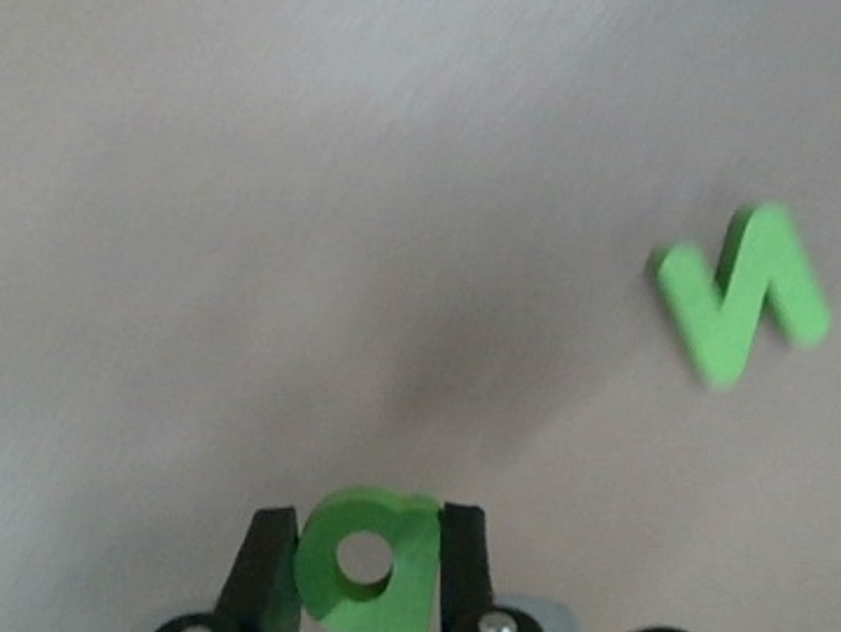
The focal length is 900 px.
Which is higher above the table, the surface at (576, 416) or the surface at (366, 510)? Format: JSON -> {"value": "surface at (366, 510)"}
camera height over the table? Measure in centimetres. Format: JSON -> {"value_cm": 19.5}
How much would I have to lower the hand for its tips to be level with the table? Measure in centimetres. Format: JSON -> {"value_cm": 3.7}
